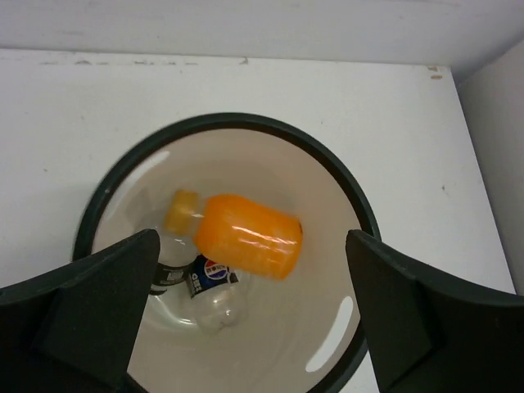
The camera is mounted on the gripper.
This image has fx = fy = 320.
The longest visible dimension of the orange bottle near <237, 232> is 11cm.
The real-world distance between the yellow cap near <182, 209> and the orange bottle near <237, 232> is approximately 5cm.
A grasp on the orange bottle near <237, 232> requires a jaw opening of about 6cm.
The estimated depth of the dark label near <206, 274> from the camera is 36cm.
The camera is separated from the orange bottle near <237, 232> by 26cm.
